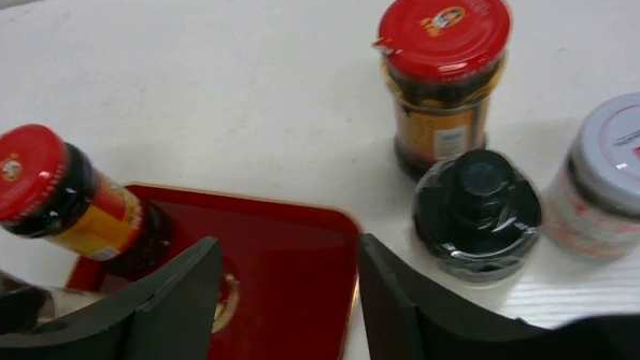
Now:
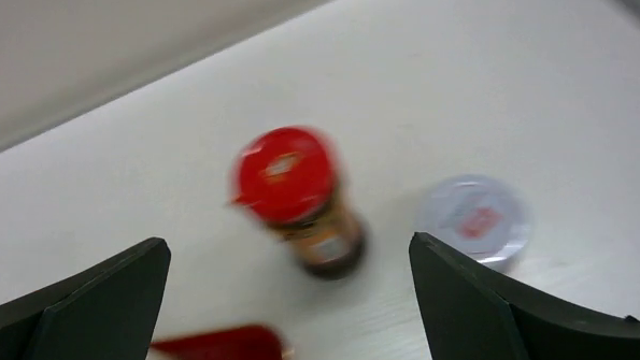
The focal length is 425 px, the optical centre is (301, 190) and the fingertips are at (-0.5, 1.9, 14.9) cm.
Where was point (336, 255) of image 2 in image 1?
[451, 154]
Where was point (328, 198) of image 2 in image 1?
[484, 71]
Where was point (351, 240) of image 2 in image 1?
[474, 144]
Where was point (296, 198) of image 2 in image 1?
[443, 61]
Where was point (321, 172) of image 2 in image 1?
[484, 41]
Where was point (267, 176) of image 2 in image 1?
[425, 26]
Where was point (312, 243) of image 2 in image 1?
[436, 127]
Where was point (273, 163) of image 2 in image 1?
[438, 14]
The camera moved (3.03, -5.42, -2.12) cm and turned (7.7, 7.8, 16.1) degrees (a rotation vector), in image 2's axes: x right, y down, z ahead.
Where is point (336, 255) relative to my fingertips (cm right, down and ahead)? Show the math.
Match in image 1: (451, 154)
Lens distortion: small
Without the rotation = (451, 154) rotated by (-7.7, -7.8, -16.1) degrees = (381, 180)
Parallax in y = 180 - 255 = -75 px
Pixels from centre = 180 - 190 = -10 px
Depth = (focal length × move down - pixels from centre × move ahead) / parallax = (425 × (-5.42) - (-10) × (-2.12)) / (-75) = (-2303.5 - 21.2) / (-75) = -2324.7 / (-75) = 31.0 cm
Right of the camera = (x - centre x) × depth / focal length = (336 - 301) × 31.0 / 425 = 2.6 cm
Down from the camera = (y - centre y) × depth / focal length = (255 - 190) × 31.0 / 425 = 4.7 cm
Offset = (right, down, depth) - fingertips = (2.6, 4.7, 31.0) - (-0.5, 1.9, 14.9) = (3.1, 2.8, 16.1) cm
Would the fingertips close on that exact spot? no
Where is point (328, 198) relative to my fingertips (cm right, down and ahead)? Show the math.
Match in image 1: (484, 71)
Lens distortion: small
Without the rotation = (484, 71) rotated by (-7.7, -7.8, -16.1) degrees = (386, 99)
Parallax in y = 99 - 198 = -99 px
Pixels from centre = 99 - 190 = -91 px
Depth = (focal length × move down - pixels from centre × move ahead) / parallax = (425 × (-5.42) - (-91) × (-2.12)) / (-99) = (-2303.5 - 192.92) / (-99) = -2496.42 / (-99) = 25.2 cm
Right of the camera = (x - centre x) × depth / focal length = (328 - 301) × 25.2 / 425 = 1.6 cm
Down from the camera = (y - centre y) × depth / focal length = (198 - 190) × 25.2 / 425 = 0.5 cm
Offset = (right, down, depth) - fingertips = (1.6, 0.5, 25.2) - (-0.5, 1.9, 14.9) = (2.1, -1.4, 10.3) cm
Would the fingertips close on that exact spot? no
